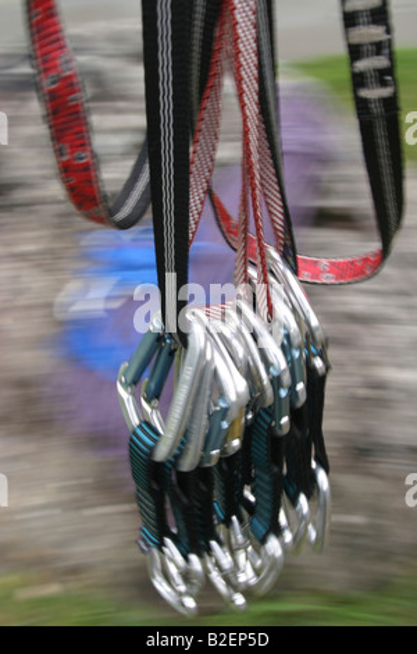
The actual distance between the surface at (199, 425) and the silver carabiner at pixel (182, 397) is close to 2 centimeters.
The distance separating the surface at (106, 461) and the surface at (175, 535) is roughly 25 centimeters.
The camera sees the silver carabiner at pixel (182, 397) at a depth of 76 centimeters.
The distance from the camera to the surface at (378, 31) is 78 centimeters.
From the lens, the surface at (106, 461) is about 107 centimeters away.
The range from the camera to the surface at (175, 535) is 83 centimeters.
